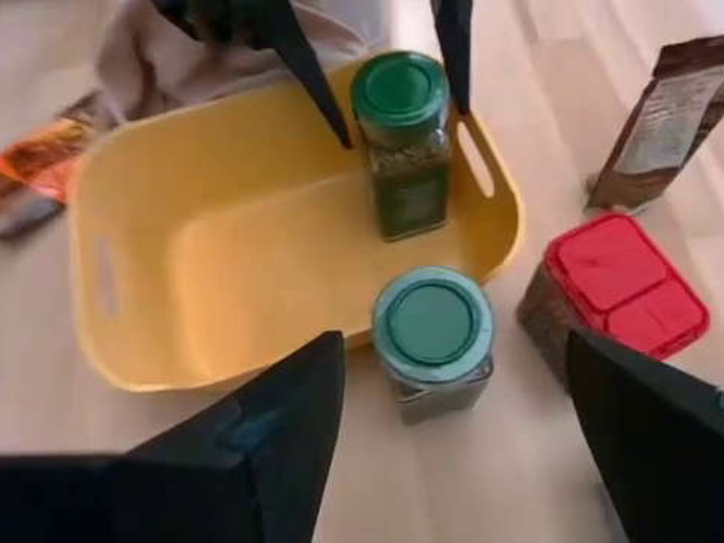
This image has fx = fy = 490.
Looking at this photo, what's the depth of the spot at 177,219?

307 mm

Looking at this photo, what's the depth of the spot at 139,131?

259 mm

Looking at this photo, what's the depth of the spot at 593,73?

348 mm

